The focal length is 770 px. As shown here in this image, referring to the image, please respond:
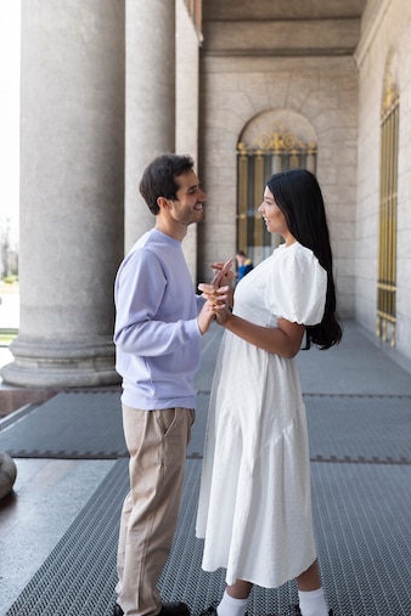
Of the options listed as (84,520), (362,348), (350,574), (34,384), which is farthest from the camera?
(362,348)

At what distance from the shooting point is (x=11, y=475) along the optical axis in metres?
4.97

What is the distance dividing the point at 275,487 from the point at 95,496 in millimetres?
2324

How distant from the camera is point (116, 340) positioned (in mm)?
2907

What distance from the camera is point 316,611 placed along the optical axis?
3132 millimetres

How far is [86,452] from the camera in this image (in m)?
6.09

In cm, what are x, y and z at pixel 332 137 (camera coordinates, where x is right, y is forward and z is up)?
(337, 2033, 452)

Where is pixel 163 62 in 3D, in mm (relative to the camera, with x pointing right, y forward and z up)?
(-779, 14186, 4564)

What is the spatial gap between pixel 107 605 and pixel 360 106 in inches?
714

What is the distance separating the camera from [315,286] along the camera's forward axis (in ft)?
9.77

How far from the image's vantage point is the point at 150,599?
296 centimetres

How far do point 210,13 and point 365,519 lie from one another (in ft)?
61.3

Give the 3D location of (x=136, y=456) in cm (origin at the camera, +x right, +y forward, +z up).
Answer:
(-26, 297, -57)

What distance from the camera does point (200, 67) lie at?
20798 millimetres

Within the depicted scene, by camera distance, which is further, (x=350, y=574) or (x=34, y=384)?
(x=34, y=384)

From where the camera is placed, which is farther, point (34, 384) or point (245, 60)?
point (245, 60)

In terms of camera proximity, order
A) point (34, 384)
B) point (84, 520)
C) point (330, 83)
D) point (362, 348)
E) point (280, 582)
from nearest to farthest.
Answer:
point (280, 582) < point (84, 520) < point (34, 384) < point (362, 348) < point (330, 83)

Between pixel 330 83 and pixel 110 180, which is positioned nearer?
pixel 110 180

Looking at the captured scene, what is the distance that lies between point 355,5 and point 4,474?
18.9m

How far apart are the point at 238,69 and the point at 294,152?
273 cm

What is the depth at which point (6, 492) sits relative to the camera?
487 centimetres

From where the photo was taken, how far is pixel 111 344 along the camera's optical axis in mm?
9024

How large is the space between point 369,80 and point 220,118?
444 cm
